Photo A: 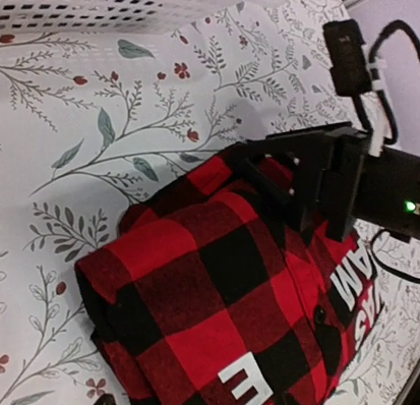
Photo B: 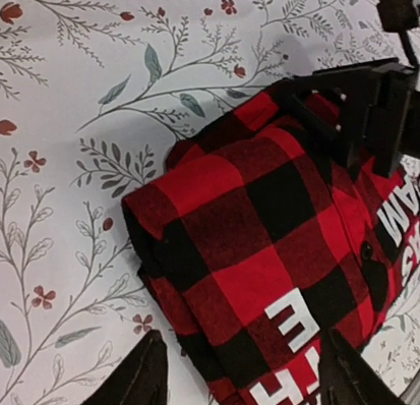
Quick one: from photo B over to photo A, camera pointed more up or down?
up
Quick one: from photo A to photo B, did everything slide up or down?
up
